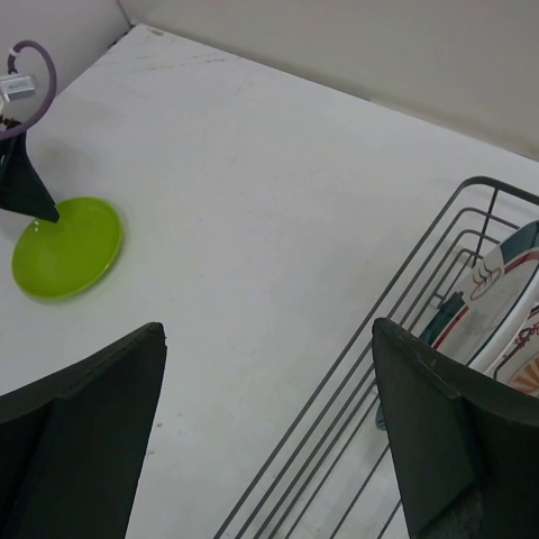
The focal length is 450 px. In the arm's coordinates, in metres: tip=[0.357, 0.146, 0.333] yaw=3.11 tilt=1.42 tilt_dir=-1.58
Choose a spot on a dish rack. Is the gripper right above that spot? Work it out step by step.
Dish rack: at (325, 483)
Where the gripper would land: (329, 464)
Offset right in the picture ≈ -0.005 m
Offset up in the picture ≈ -0.016 m
Picture right, in the arm's axes = (cos(yaw), sin(yaw)) = (cos(3.11), sin(3.11)) = (-1.000, 0.032)
Picture up, in the arm's axes = (-sin(yaw), cos(yaw)) = (-0.032, -1.000)
Move = offset right × picture right + offset up × picture up = -0.005 × (-1.000, 0.032) + (-0.016) × (-0.032, -1.000) = (0.006, 0.016) m
New position = tip + move = (0.357, 0.146) + (0.006, 0.016) = (0.363, 0.162) m
Length of the move = √(0.006² + 0.016²) = 0.017 m
Lined up (within 0.02 m)? 0.017 < 0.02, so yes
